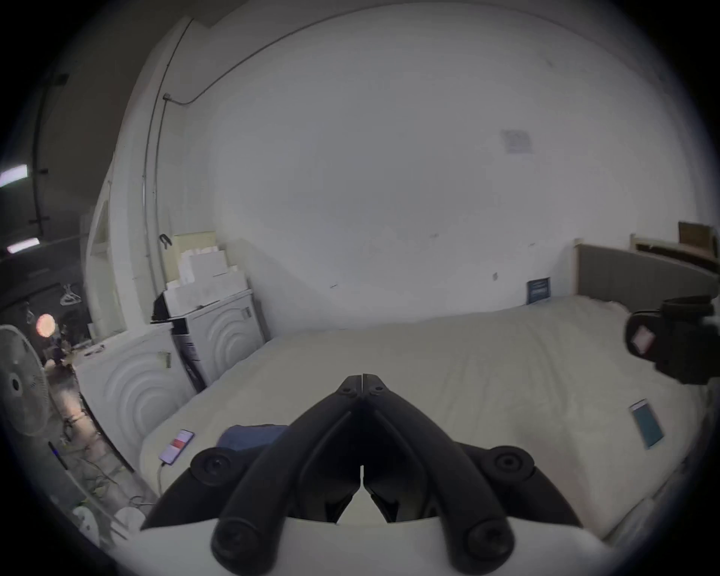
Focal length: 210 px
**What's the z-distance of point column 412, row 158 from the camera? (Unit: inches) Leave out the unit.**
41.7

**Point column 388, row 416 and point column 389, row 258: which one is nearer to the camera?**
point column 388, row 416

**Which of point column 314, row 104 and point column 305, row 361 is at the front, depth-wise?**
point column 305, row 361

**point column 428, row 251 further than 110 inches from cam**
no

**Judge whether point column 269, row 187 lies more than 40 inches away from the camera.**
yes

